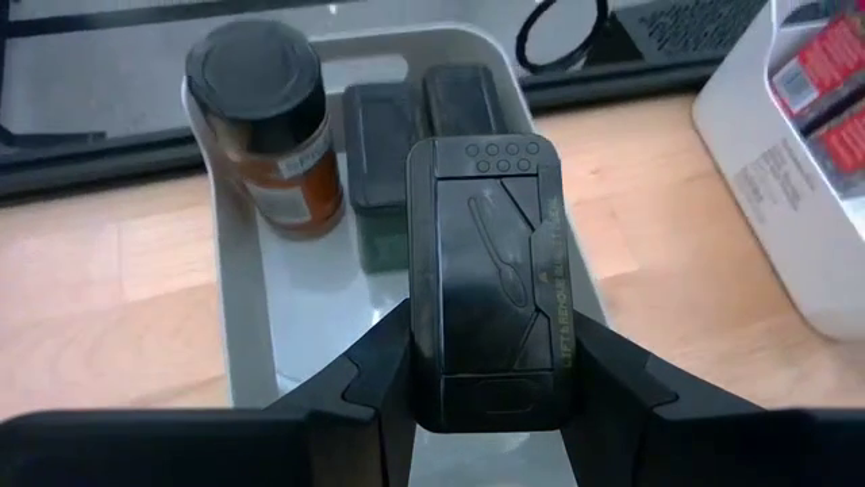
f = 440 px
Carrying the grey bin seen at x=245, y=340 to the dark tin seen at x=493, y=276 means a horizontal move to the right in the frame.
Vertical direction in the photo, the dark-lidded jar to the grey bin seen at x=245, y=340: down.
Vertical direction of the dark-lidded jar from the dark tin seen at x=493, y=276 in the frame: up
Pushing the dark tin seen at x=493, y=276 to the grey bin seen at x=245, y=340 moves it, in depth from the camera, farther
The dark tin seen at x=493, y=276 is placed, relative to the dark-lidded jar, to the right in this shot.
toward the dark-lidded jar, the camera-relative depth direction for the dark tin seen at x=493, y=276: farther
